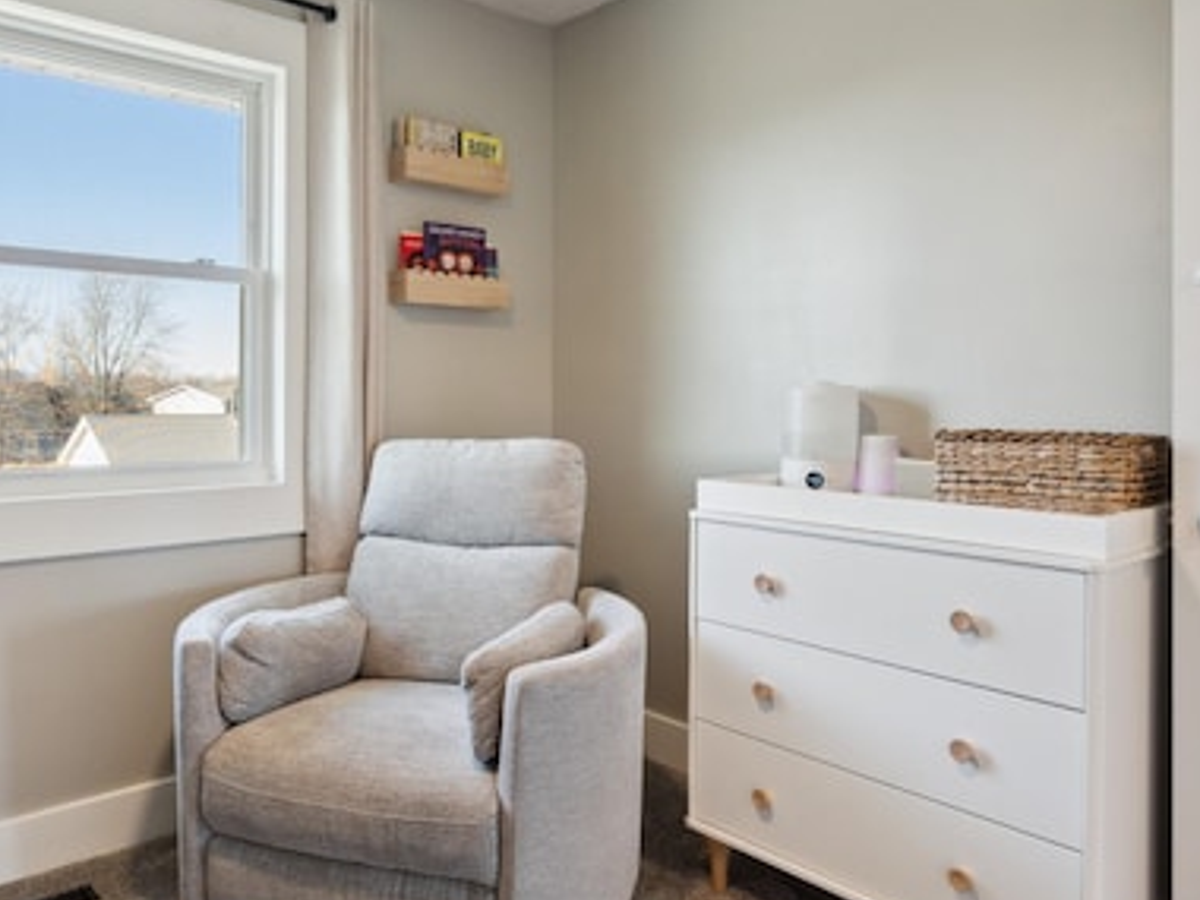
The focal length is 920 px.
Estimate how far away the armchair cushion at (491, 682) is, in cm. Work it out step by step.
Edge pixels: (580, 608), (473, 753)
Real size ≈ 36.1 cm
Size in the image = √((580 - 473)² + (753 - 608)²) = 180 px
Distance = focal length × real size / size in the image = 920 × 36.1 / 180 = 184.5 cm
